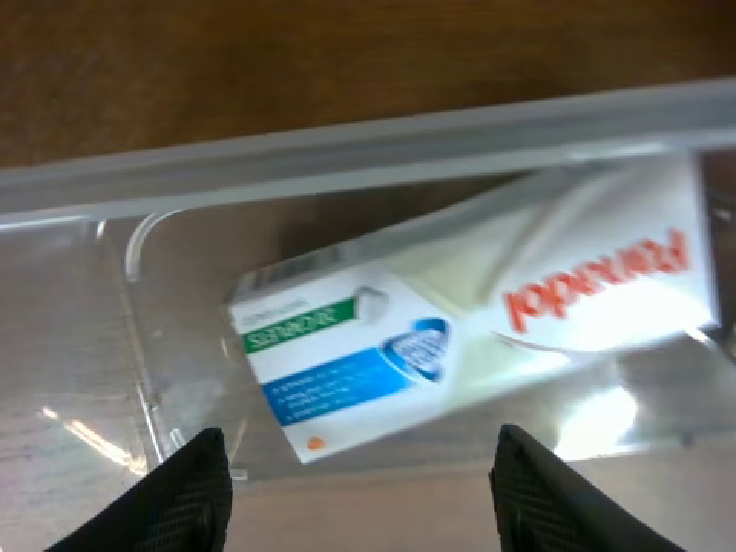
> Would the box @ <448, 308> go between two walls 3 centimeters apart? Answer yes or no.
No
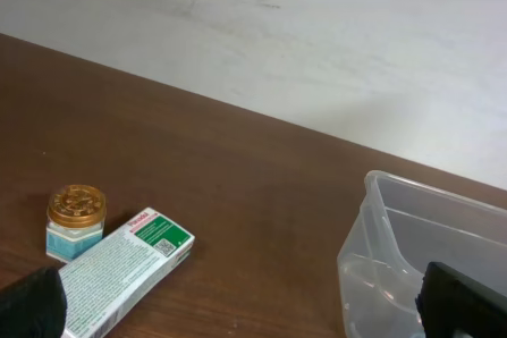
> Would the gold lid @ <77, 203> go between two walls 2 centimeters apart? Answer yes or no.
No
